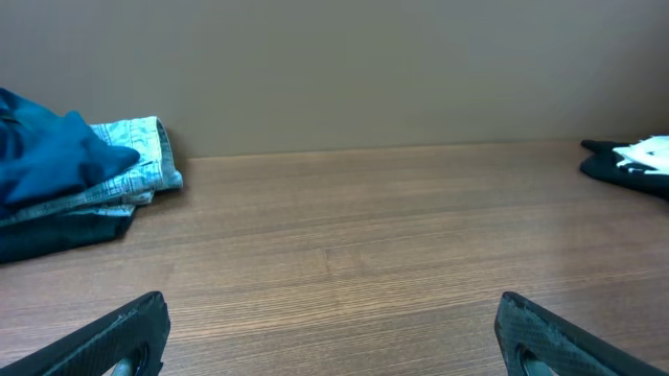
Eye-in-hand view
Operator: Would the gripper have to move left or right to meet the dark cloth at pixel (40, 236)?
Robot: left
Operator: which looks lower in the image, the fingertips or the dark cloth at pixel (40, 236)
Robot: the fingertips
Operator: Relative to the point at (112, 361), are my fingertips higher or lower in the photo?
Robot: higher
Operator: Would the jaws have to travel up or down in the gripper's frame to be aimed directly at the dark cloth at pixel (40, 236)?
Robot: down
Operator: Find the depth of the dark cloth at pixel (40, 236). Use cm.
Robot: 35.8 centimeters
